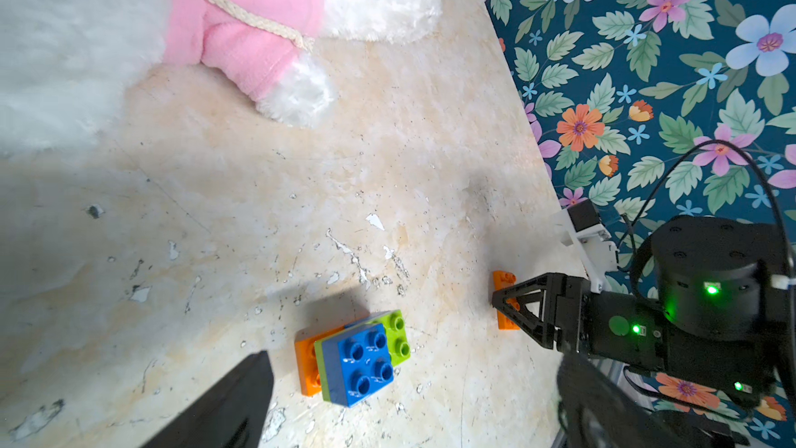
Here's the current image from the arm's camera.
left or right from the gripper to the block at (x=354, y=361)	left
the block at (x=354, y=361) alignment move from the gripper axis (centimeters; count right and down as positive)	-4, 6
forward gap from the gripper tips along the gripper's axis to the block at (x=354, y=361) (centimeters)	5
